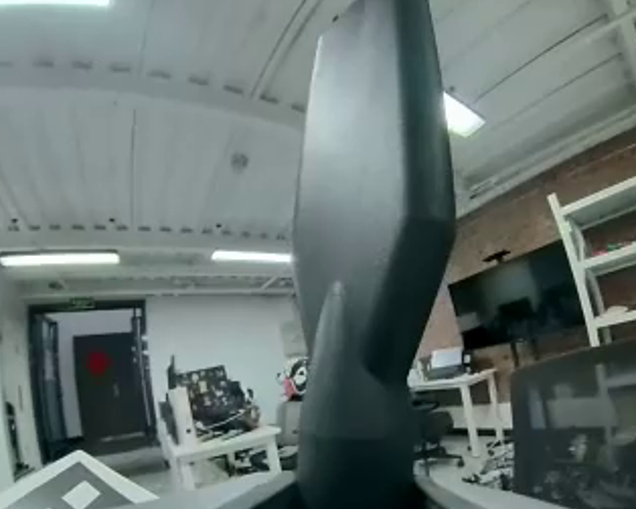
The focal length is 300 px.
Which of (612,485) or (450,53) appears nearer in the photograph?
(612,485)

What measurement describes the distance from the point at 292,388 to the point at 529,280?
2305mm

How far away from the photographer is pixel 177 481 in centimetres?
301.2

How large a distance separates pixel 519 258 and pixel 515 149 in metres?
1.384

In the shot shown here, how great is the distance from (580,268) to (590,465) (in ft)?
6.548

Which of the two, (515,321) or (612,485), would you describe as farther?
(515,321)

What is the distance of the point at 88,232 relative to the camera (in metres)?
3.277

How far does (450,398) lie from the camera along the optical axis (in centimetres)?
322.8

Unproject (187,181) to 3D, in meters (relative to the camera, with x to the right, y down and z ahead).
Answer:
(-1.268, -0.737, 2.991)

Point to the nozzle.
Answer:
(369, 248)

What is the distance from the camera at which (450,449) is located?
254.5cm

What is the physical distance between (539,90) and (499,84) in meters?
0.431

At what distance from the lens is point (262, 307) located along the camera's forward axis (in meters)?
6.008

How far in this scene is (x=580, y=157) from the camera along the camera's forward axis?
2434 mm

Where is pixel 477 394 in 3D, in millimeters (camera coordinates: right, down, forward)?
(1815, 1542, 2947)

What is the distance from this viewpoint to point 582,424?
423 mm

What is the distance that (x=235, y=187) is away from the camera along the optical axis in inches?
127.86

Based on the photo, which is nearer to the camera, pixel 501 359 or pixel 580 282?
pixel 580 282
